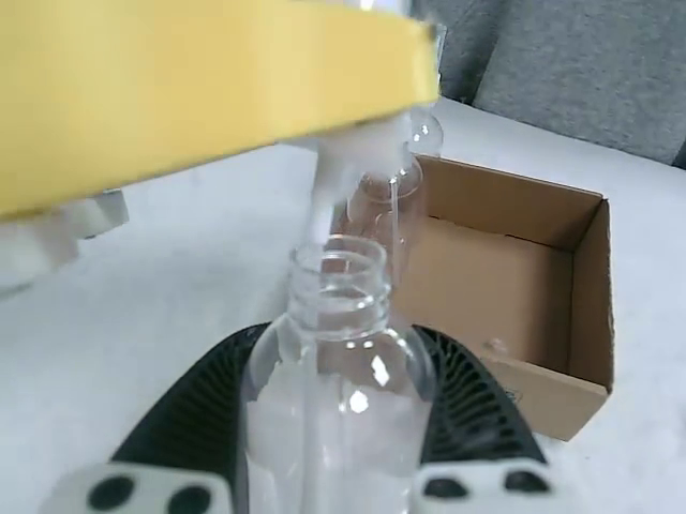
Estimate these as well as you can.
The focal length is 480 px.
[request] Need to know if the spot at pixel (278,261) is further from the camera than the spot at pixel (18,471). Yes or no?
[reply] yes
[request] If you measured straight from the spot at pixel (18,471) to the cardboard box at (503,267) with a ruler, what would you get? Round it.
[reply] approx. 31 cm
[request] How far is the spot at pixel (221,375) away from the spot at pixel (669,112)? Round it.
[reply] approx. 46 cm
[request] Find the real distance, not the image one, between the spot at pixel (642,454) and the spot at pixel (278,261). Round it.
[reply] approx. 25 cm
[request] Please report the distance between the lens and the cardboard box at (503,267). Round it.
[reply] approx. 35 cm
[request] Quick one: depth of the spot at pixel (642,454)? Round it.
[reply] approx. 26 cm
